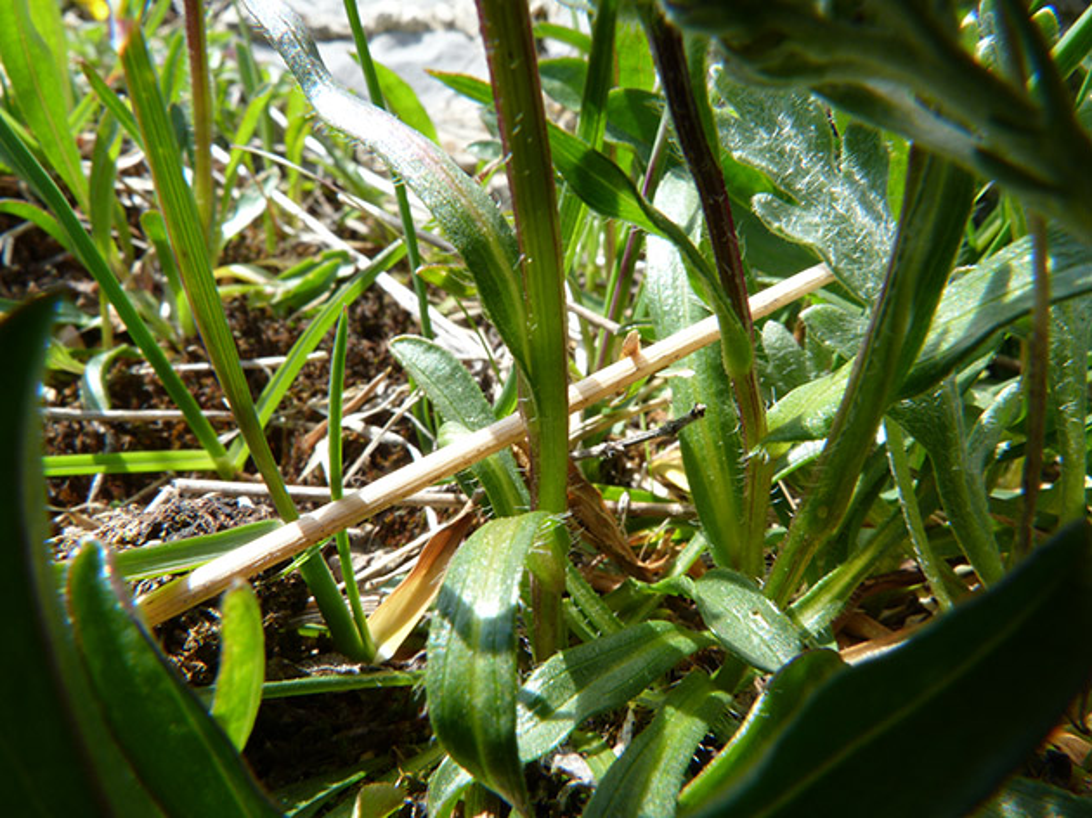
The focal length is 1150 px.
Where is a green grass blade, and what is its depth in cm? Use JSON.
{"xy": [195, 257], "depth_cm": 20.4}
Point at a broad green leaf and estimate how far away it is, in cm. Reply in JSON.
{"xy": [701, 387], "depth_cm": 23.0}
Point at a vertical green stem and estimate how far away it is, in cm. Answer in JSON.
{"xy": [1033, 390], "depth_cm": 15.6}
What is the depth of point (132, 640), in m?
0.15
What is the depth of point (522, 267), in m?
0.18
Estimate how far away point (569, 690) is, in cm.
19.1
